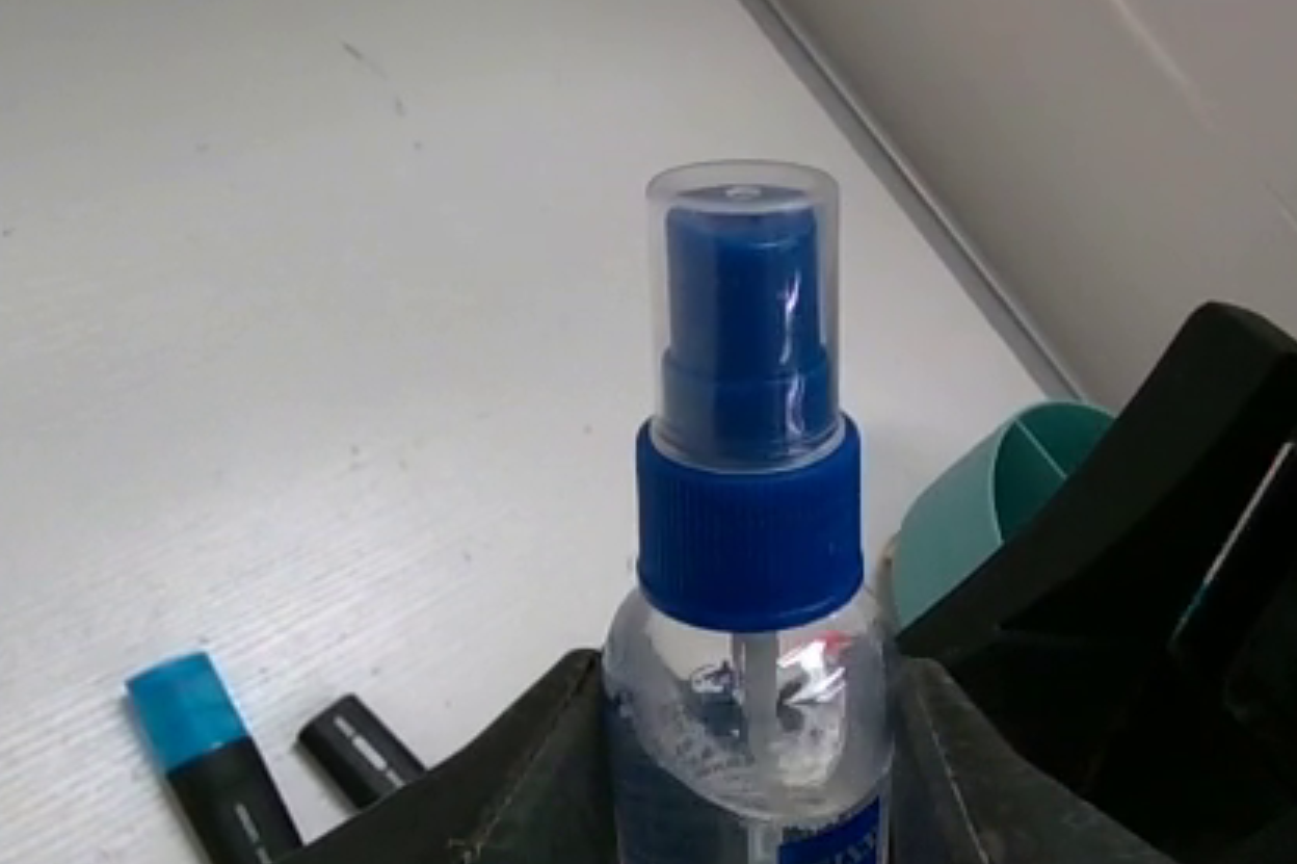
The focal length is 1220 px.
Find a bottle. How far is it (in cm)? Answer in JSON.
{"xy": [749, 653], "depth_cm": 11.6}
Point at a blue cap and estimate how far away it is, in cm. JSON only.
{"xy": [188, 718], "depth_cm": 37.7}
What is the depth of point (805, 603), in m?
0.116
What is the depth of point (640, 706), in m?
0.123
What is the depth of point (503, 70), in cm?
59.4
